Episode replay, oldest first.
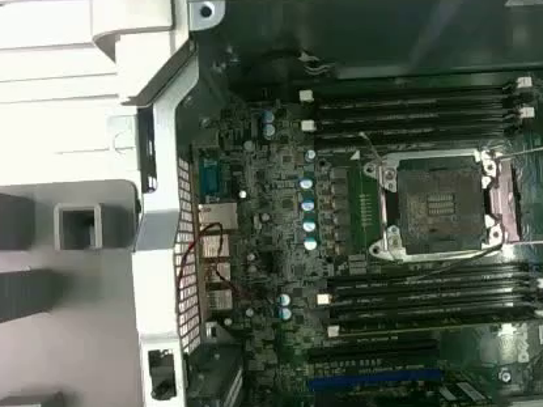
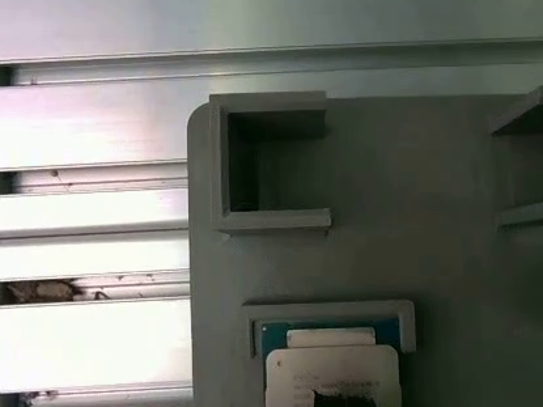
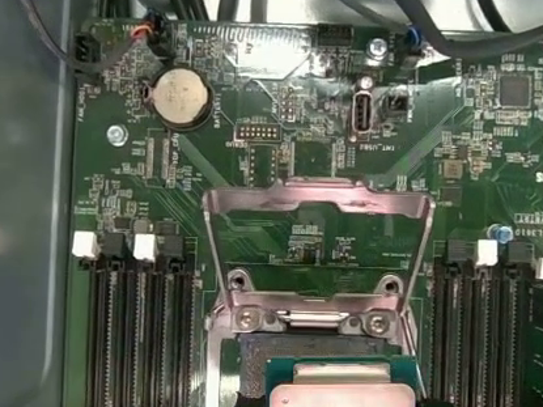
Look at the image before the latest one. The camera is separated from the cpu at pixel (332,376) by 16.2 centimeters.
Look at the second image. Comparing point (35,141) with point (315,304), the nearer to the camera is point (315,304).
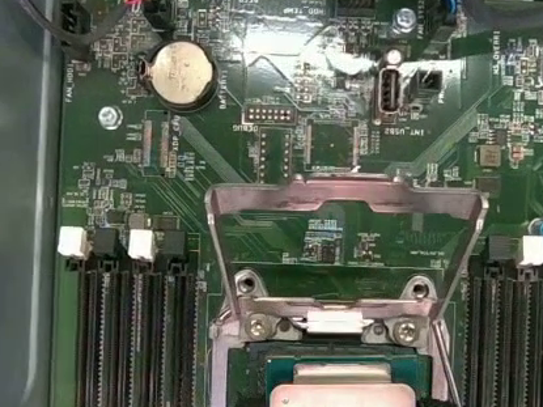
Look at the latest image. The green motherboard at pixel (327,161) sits 17.0 centimeters from the camera.
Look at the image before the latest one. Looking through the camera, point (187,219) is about 19.5 centimeters away.
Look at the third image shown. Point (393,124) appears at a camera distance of 19.1 centimeters.
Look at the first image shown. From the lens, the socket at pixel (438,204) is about 35.2 centimeters away.
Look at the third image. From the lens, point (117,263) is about 18.5 centimeters away.
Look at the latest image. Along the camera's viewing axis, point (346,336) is 16.2 centimeters out.
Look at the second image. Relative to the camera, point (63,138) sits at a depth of 19.5 centimeters.
